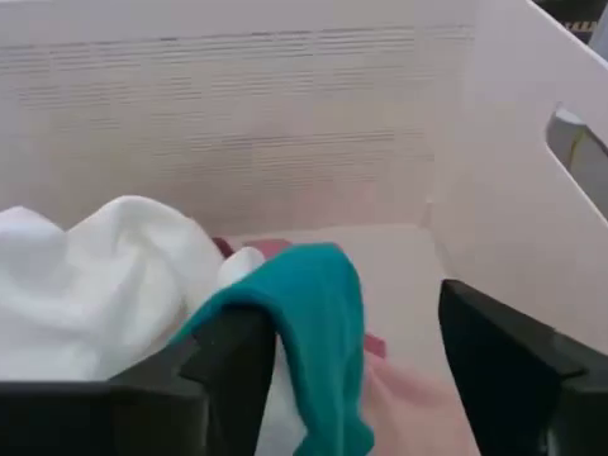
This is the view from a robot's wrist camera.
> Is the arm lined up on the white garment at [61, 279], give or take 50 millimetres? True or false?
False.
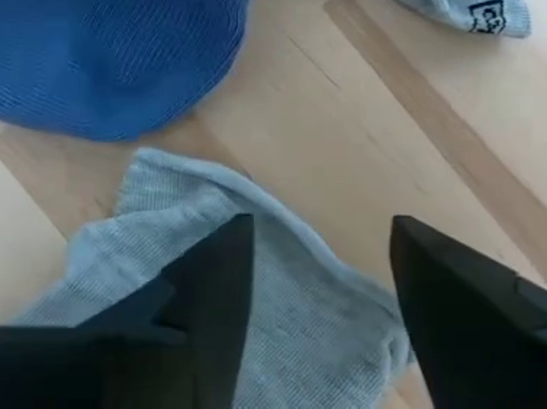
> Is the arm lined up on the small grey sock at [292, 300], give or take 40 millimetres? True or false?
True.
